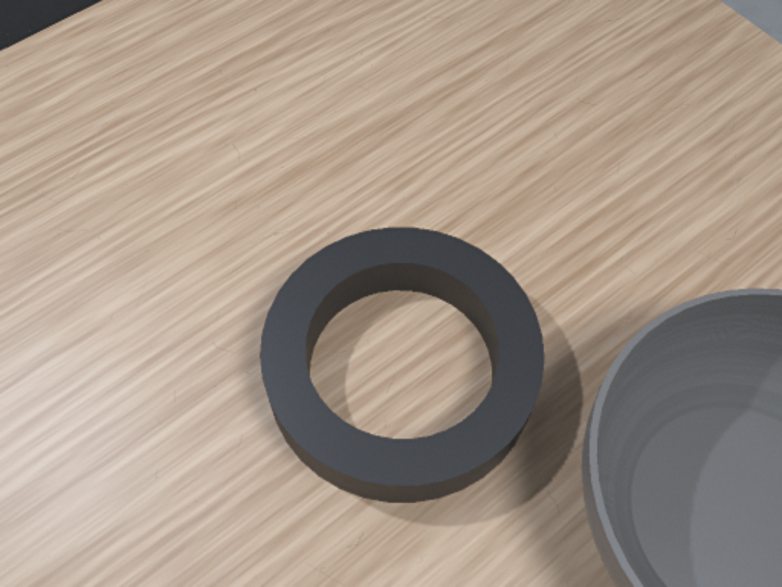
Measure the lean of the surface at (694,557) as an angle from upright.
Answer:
90°
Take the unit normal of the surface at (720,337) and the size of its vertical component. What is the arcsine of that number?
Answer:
23°
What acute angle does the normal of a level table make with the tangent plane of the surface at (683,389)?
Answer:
48°
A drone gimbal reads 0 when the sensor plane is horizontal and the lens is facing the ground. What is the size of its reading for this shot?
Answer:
29°
